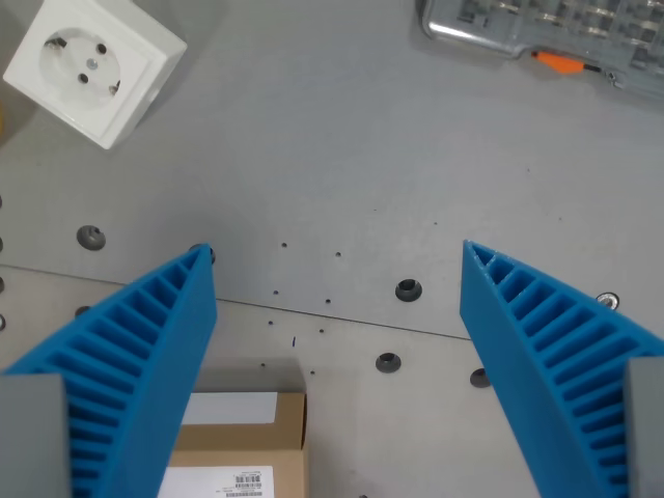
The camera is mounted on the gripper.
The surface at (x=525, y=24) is 0.017 metres above the table.
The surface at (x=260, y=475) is 0.063 metres above the table.
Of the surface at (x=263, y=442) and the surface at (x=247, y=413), the surface at (x=263, y=442) is higher.
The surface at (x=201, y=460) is 0.062 metres above the table.
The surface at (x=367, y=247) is 0.000 metres above the table.
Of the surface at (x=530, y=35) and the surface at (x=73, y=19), the surface at (x=530, y=35) is lower.
